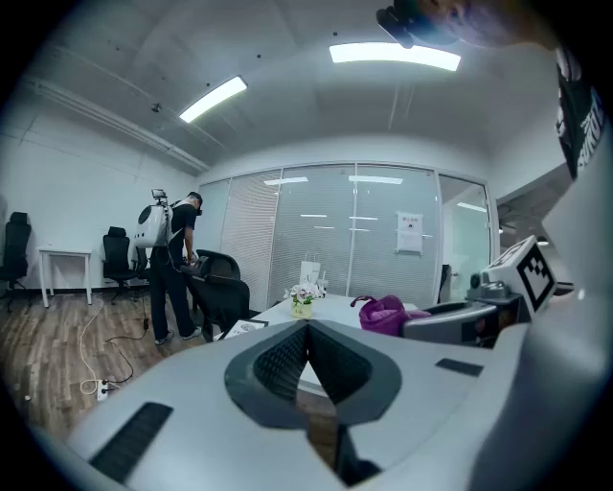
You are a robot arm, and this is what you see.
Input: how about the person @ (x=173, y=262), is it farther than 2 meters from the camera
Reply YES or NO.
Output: NO.
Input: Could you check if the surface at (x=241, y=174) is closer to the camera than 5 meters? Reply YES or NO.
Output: YES.
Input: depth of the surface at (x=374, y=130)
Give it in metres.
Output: About 1.80 meters.
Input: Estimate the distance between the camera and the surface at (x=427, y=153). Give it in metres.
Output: About 1.53 meters.
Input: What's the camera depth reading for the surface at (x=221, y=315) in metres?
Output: About 0.89 meters.
